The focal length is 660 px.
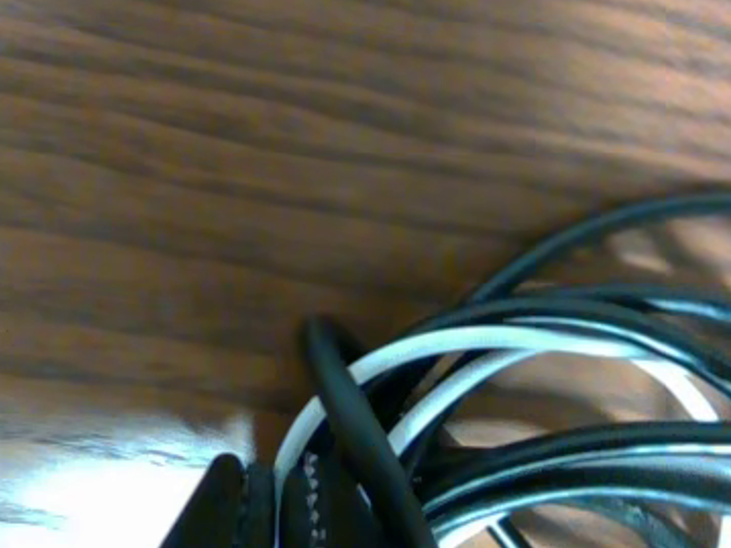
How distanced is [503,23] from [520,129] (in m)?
0.02

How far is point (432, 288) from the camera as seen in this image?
0.370 ft

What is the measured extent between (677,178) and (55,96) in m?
0.10

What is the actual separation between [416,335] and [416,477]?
0.02m

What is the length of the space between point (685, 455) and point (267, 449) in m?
0.07

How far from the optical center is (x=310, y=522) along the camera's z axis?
3.05 inches

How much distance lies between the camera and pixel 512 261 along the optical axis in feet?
0.38

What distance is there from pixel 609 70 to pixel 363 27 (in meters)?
0.04

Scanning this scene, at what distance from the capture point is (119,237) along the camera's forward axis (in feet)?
0.31

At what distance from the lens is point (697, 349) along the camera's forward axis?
0.373 ft

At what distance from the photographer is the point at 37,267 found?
9.2 centimetres

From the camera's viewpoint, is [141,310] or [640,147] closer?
[141,310]

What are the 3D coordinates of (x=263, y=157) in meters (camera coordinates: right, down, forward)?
(-0.016, -0.018, 0.100)

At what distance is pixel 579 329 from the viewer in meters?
0.11

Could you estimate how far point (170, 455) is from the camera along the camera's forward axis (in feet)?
0.34

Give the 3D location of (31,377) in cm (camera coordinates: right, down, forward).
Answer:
(-5.1, 1.6, 9.5)

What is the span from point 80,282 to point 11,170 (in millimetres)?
19

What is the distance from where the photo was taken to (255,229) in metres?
0.10

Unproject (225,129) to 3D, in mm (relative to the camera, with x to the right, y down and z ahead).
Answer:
(-21, -22, 97)
